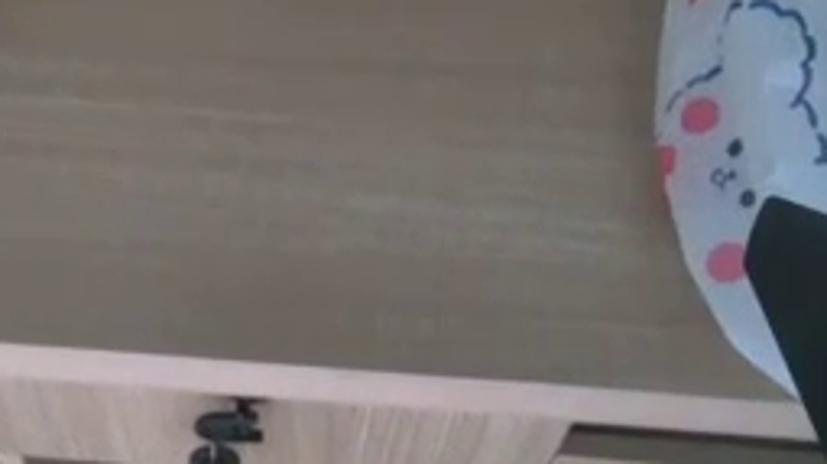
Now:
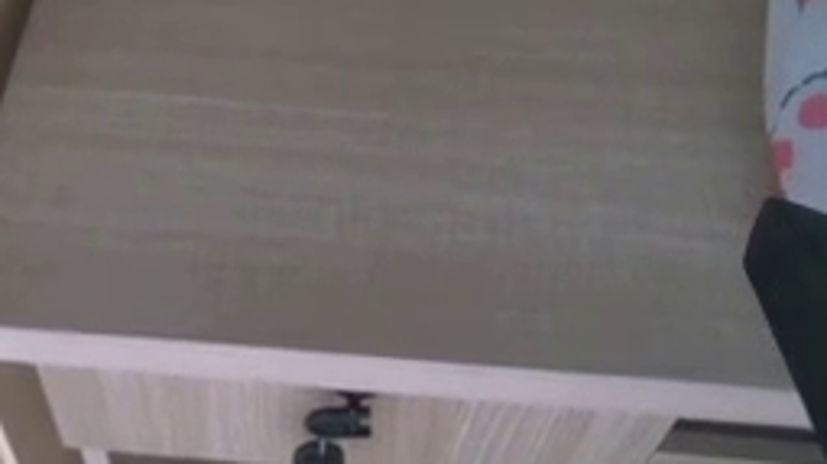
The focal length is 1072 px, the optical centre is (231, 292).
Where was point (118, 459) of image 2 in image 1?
[33, 463]
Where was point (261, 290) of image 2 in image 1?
[142, 294]
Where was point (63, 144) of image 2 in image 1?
out of view
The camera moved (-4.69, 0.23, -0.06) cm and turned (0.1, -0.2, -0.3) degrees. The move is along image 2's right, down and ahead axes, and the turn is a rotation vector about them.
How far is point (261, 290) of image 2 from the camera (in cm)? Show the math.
Match in image 1: (142, 294)
Lens distortion: small
Corrected for the turn = (142, 294) rotated by (-0.1, 0.2, 0.3) degrees = (146, 295)
Parallax in x = 146 - 261 = -115 px
Pixels from centre = 146 - 231 = -85 px
Depth = (focal length × move right - pixels from centre × move ahead) / parallax = (1072 × (-4.69) - (-85) × (-0.06)) / (-115) = (-5027.68 - 5.1) / (-115) = -5032.78 / (-115) = 43.8 cm
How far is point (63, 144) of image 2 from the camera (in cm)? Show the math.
Match in image 1: out of view, so can't triangulate
Depth ≈ 48.3 cm
